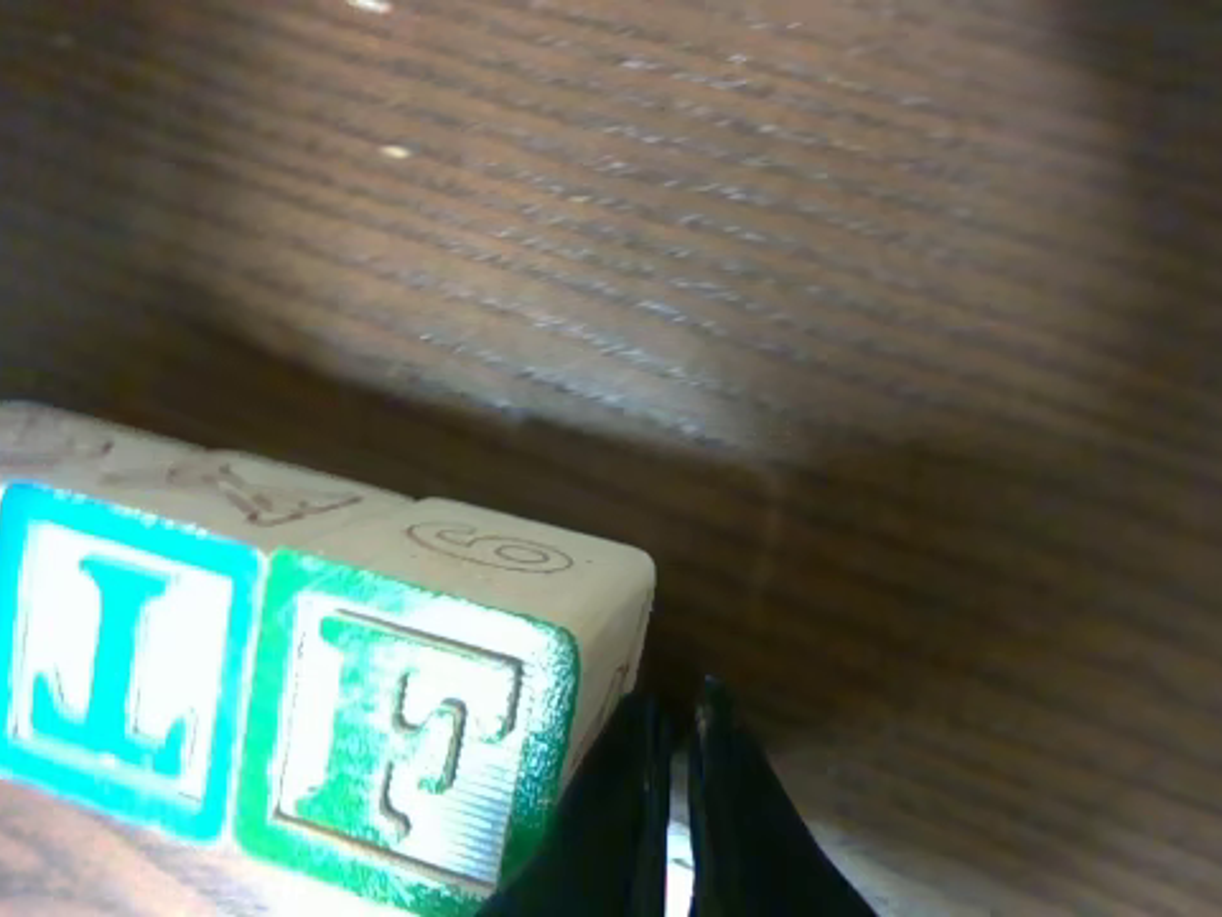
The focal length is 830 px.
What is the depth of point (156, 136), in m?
0.105
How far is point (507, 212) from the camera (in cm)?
9.6
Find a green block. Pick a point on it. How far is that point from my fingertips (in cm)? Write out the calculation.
Where the fingertips would meet: pixel (655, 758), depth ~ 9.5 cm
Green block: pixel (413, 683), depth ~ 7.0 cm
Forward = object depth - fingertip depth = 7.0 - 9.5 = -2.5 cm
Right of the fingertips ~ -2.1 cm
Down from the fingertips ~ -1.5 cm
Straight-line distance = sqrt(forward**2 + right**2 + down**2) = sqrt((-2.5)**2 + (-2.1)**2 + (-1.5)**2) = 3.6 cm
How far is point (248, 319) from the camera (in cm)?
10.4
